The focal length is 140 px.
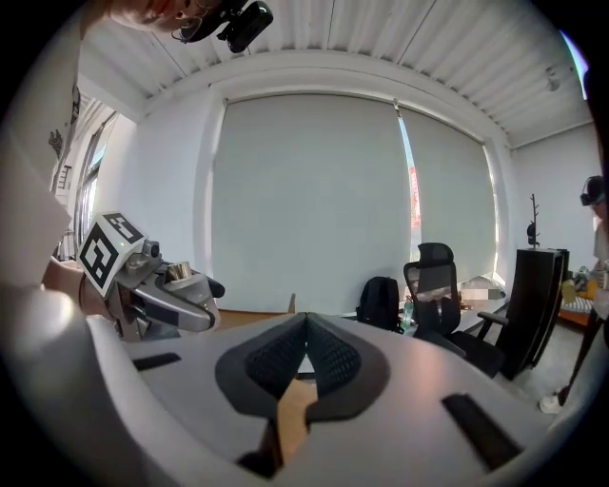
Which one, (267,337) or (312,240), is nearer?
(267,337)

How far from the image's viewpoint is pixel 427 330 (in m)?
0.706

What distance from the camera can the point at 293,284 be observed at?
114.8 centimetres

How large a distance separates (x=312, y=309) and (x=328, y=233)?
0.657m

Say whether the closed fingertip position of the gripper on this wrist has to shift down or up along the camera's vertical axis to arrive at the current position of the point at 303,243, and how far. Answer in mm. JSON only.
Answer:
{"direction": "up", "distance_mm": 47}

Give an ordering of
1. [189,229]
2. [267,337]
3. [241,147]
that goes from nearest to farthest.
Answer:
[267,337]
[189,229]
[241,147]

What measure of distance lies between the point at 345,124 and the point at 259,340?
1621 mm

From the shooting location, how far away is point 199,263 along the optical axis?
38.08 inches

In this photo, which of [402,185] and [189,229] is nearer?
[189,229]

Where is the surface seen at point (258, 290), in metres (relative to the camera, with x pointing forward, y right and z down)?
(1.139, -0.395, 0.395)

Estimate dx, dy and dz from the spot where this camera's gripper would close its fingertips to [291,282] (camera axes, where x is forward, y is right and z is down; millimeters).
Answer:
(1040, -107, 263)

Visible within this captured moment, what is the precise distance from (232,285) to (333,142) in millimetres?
1531

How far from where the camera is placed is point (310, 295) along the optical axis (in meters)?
1.157

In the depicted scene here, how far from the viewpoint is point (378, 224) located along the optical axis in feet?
3.782

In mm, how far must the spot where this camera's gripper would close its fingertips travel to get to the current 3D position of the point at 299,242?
1033

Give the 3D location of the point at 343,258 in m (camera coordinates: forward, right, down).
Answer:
(1.155, 0.306, 0.123)

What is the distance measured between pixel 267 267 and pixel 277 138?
1130mm

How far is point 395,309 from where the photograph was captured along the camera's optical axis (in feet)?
3.240

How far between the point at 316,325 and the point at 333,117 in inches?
64.21

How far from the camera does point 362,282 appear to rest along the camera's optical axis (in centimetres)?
117.0

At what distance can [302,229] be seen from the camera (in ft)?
3.719

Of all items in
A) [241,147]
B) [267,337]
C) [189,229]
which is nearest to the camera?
[267,337]

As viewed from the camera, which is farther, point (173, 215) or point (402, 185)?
point (402, 185)

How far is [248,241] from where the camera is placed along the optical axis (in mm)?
1123

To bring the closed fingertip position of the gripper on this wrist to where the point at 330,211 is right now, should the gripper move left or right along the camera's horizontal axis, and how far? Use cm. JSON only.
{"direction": "right", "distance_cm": 20.9}

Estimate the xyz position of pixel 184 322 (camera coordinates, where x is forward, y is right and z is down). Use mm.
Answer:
(117, -132, 87)

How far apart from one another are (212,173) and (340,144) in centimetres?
117.0
